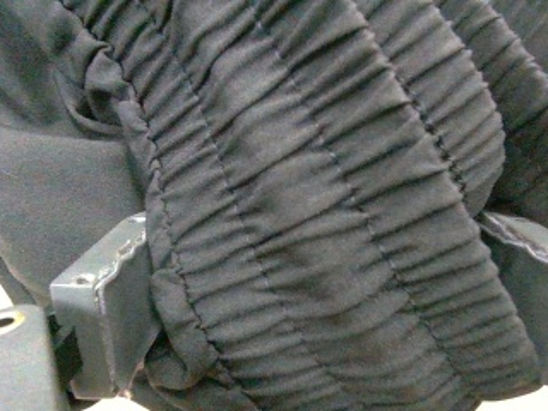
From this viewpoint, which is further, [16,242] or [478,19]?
[16,242]

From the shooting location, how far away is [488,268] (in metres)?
0.07

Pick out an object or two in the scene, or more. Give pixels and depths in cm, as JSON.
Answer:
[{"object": "garment", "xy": [314, 172], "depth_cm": 6.9}]

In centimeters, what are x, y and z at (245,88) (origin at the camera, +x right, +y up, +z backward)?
(-0.5, 2.2, -7.0)

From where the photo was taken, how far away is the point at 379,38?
6.4cm

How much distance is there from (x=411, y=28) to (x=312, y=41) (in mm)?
18

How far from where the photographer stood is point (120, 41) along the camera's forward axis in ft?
0.26

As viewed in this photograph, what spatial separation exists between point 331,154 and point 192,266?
3.6 cm

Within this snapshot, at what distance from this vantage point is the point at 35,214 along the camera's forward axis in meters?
0.10

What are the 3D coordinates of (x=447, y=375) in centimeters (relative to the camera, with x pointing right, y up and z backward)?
(3.6, -3.6, -7.6)

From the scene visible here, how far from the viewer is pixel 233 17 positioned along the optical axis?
0.07 m

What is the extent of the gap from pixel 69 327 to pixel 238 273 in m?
0.03

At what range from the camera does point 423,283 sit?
0.231 ft

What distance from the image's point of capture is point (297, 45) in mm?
65

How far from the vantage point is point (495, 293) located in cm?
6.9

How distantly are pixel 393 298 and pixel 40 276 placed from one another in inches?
3.71
